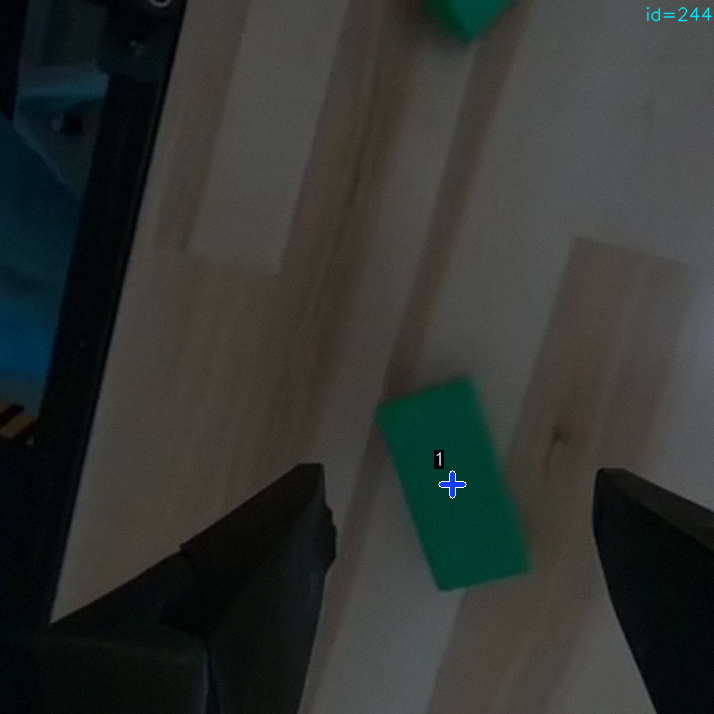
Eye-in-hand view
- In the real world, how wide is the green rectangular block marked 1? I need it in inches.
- Maybe 1.2 in.
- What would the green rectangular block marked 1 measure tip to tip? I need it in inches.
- I make the green rectangular block marked 1 about 2.4 in.
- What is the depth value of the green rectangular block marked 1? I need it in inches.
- Approximately 7.9 in.
